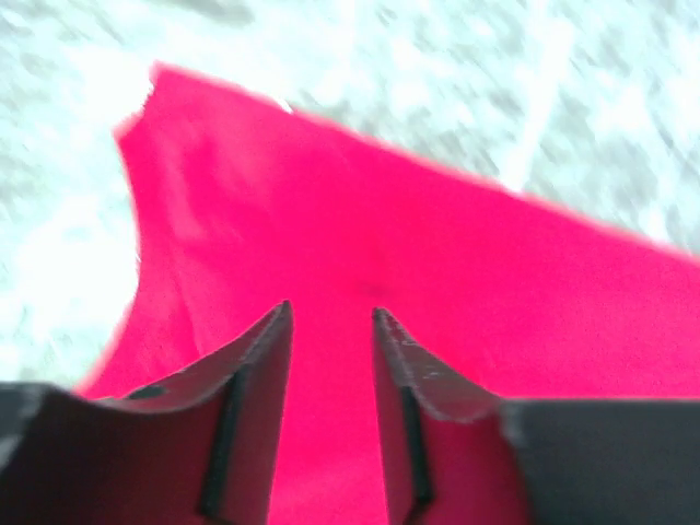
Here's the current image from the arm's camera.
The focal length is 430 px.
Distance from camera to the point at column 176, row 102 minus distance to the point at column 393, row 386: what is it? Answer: about 13.2 cm
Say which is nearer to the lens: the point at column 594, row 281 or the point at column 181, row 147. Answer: the point at column 181, row 147
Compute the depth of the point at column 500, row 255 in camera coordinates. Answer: about 25.5 cm
